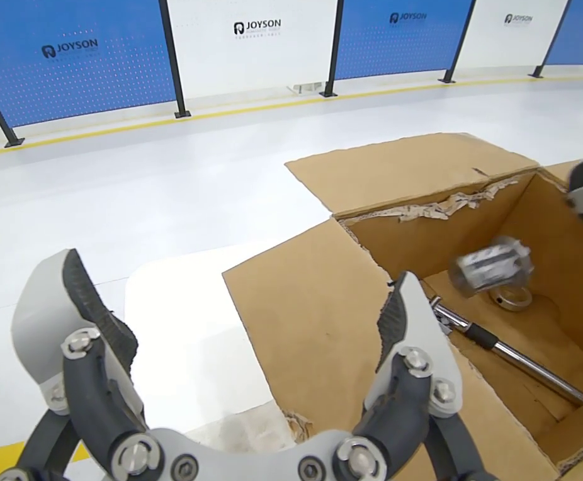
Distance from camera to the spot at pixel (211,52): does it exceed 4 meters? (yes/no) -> no
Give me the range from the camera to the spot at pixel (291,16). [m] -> 2.54 meters
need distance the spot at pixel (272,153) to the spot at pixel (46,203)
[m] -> 1.47 meters
